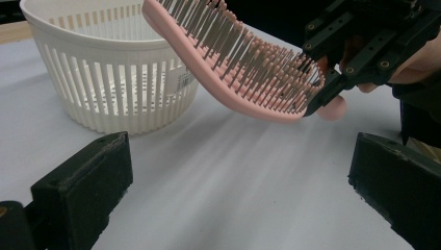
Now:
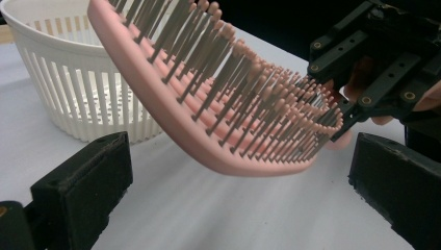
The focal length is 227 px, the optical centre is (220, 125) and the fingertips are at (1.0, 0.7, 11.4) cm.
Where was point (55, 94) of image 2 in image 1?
[74, 86]
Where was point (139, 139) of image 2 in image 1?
[151, 128]
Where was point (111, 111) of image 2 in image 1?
[127, 101]
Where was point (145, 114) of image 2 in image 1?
[157, 104]
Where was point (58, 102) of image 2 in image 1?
[76, 94]
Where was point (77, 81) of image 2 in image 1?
[95, 73]
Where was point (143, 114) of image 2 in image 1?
[155, 104]
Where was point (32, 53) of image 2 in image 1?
[53, 49]
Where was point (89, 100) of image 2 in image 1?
[107, 91]
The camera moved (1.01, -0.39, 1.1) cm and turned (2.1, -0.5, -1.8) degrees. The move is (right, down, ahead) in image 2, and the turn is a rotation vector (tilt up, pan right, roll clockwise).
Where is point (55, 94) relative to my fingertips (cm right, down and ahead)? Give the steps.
Match in image 1: (74, 86)
Lens distortion: small
With the camera's turn undone = (74, 86) rotated by (-2.1, 0.5, 1.8) degrees = (79, 90)
Disparity in x = 79 - 55 = 24 px
Pixels from centre = 79 - 220 = -141 px
Depth = (focal length * move right - pixels from centre * move ahead) / disparity = (227 * 1.01 - (-141) * 1.1) / 24 = (229.27 - (-155.1)) / 24 = 384.37 / 24 = 16.0 cm
Right of the camera ≈ -11.8 cm
Down from the camera ≈ -2.2 cm
Offset = (right, down, depth) - fingertips = (-11.8, -2.2, 16.0) - (1.0, 0.7, 11.4) = (-12.8, -2.9, 4.6) cm
Between the fingers? no
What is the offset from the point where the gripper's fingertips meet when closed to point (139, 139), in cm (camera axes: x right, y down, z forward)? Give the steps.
Match in image 1: (151, 128)
Lens distortion: small
With the camera's turn undone = (151, 128) rotated by (-2.1, 0.5, 1.8) degrees = (153, 134)
Disparity in x = 153 - 139 = 14 px
Pixels from centre = 153 - 220 = -67 px
Depth = (focal length * move right - pixels from centre * move ahead) / disparity = (227 * 1.01 - (-67) * 1.1) / 14 = (229.27 - (-73.7)) / 14 = 302.97 / 14 = 21.6 cm
Right of the camera = (x - centre x) * depth / focal length = (139 - 220) * 21.6 / 227 = -7.7 cm
Down from the camera = (y - centre y) * depth / focal length = (139 - 125) * 21.6 / 227 = 1.3 cm
Offset = (right, down, depth) - fingertips = (-7.7, 1.3, 21.6) - (1.0, 0.7, 11.4) = (-8.7, 0.6, 10.2) cm
Between the fingers? no
